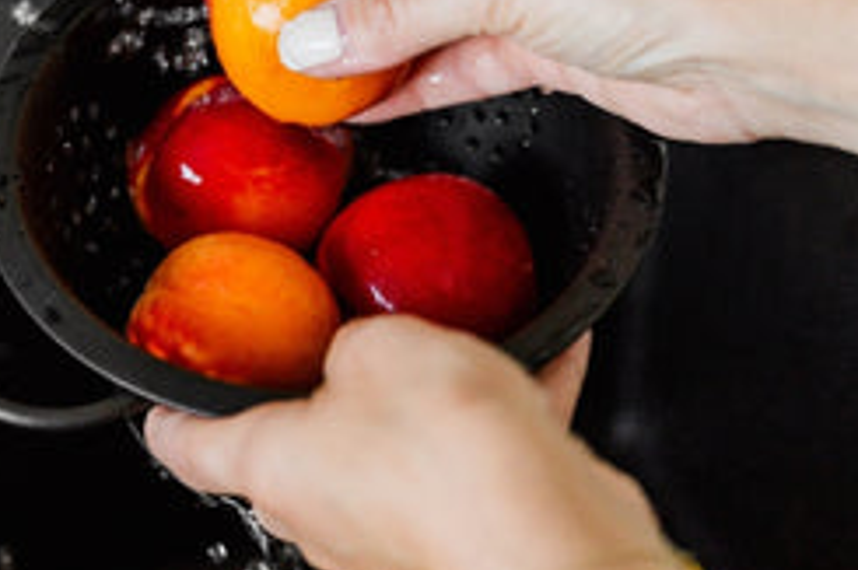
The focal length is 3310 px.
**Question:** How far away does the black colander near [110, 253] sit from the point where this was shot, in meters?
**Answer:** The black colander near [110, 253] sits about 0.985 m away.

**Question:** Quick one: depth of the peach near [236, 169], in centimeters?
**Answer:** Roughly 98.1 cm from the viewpoint.

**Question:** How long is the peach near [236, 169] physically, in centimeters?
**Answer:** It's about 6.5 cm long.

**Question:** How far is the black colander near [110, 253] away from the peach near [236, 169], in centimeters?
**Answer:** My estimate is 4.5 cm.

